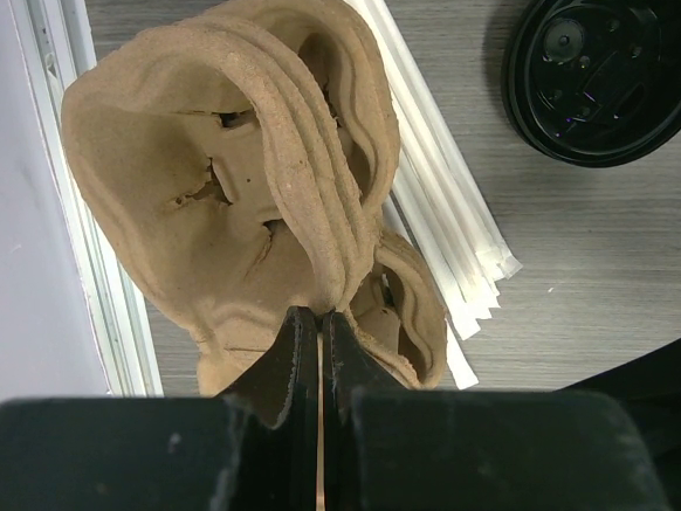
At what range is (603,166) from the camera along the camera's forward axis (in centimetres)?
22.2

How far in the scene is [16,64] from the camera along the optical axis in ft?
0.934

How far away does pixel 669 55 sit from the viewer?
0.217 meters

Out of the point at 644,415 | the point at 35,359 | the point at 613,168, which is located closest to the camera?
the point at 644,415

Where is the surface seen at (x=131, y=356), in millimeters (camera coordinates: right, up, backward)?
(-171, -82, -370)

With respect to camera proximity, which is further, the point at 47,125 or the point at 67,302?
the point at 67,302

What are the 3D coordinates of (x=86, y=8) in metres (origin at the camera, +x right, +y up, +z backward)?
(-0.135, 0.131, -0.239)

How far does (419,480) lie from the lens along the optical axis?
0.030 meters

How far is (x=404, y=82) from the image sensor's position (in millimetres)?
242

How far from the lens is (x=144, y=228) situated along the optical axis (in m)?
0.169

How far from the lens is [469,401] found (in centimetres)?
3.4

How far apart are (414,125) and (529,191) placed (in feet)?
0.260

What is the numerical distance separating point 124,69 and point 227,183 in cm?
6.3

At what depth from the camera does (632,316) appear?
301mm

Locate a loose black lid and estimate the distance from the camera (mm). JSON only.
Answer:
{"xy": [603, 66], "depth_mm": 222}

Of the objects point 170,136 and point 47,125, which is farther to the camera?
point 47,125

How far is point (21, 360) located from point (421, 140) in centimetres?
29.8

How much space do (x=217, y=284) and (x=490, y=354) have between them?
21.3 centimetres
